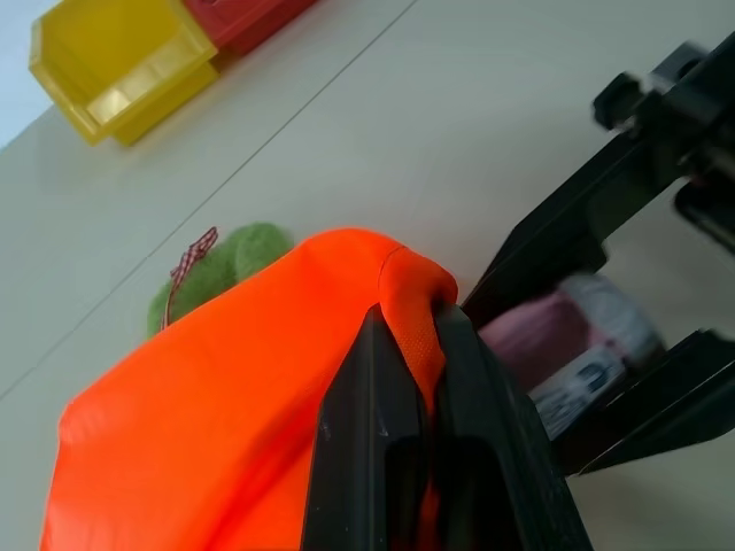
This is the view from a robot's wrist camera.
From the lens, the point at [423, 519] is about 6 cm away.
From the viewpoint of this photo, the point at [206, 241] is 26 cm away.
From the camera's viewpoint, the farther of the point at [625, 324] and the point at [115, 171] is the point at [115, 171].
